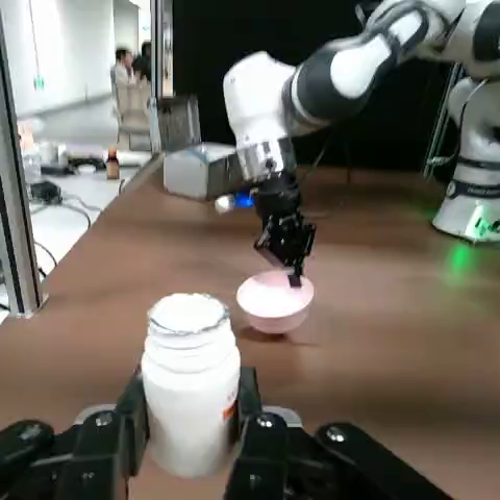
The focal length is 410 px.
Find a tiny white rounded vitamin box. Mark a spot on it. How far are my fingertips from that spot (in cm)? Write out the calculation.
Where the fingertips would meet: pixel (197, 386), depth ≈ 15.6 cm
Tiny white rounded vitamin box: pixel (189, 380), depth ≈ 12.3 cm
Forward = object depth − fingertip depth = 12.3 − 15.6 = -3.3 cm
Right of the fingertips ≈ -0.1 cm
Down from the fingertips ≈ -1.3 cm
Straight-line distance = √(forward² + right² + down²) = √((-3.3)² + (-0.1)² + (-1.3)²) = 3.5 cm
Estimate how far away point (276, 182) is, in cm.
61.5
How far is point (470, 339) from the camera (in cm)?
68.0
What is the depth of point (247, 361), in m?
0.599
